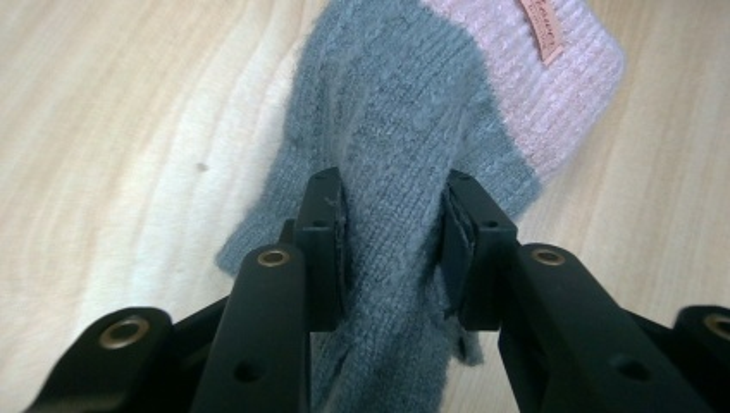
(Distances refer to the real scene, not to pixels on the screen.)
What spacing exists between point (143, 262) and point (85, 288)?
0.074 ft

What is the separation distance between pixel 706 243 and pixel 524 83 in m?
0.119

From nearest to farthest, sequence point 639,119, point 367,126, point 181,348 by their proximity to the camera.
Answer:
point 181,348 < point 367,126 < point 639,119

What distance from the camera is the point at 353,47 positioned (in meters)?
0.097

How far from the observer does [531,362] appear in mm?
66

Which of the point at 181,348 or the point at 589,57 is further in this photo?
the point at 589,57

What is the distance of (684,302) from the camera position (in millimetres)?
145

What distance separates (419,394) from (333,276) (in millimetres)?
45

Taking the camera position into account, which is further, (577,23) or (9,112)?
(9,112)

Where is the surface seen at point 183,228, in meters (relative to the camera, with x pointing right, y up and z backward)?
(-0.070, -0.008, -0.144)

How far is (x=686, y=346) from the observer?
0.198ft

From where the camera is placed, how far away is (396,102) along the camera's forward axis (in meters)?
0.090

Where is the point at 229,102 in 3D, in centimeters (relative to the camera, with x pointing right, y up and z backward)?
(-5.7, 4.4, -15.6)

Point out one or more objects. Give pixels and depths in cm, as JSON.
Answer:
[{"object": "glove", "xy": [388, 104], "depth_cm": 9.0}]

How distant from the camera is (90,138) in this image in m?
0.151

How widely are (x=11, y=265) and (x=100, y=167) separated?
4.7 centimetres

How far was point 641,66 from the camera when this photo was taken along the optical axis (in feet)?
0.548

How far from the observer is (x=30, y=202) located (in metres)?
0.144
